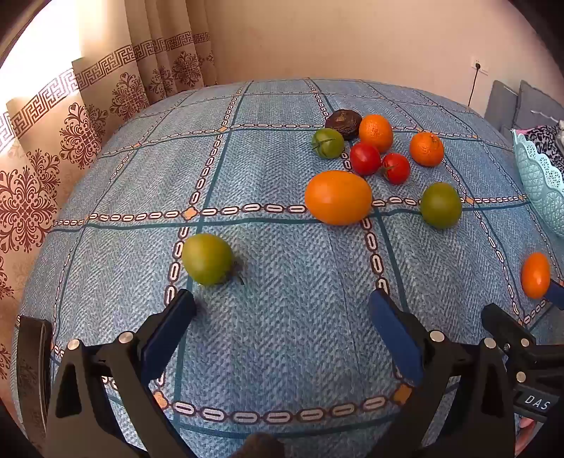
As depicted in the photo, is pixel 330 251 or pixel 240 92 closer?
pixel 330 251

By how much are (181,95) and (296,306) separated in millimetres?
502

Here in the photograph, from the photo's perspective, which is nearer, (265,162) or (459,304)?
(459,304)

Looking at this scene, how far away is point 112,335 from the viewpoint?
9.6 cm

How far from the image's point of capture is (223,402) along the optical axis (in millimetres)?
79

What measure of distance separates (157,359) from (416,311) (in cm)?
13.3

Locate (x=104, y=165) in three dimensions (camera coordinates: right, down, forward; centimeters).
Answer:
(-23.8, -8.9, 21.3)

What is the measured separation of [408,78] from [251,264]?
1293 mm

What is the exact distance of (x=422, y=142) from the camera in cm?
16.4

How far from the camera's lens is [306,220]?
14.7cm

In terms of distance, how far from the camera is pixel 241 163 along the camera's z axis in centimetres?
18.5

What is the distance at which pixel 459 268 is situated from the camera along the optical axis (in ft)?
0.367

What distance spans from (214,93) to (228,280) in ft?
1.210

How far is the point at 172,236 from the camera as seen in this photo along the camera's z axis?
0.140 metres

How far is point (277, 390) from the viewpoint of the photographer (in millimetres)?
84

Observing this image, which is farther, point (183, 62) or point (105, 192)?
point (183, 62)

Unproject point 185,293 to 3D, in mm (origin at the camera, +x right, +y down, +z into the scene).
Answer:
(-48, 32, 100)
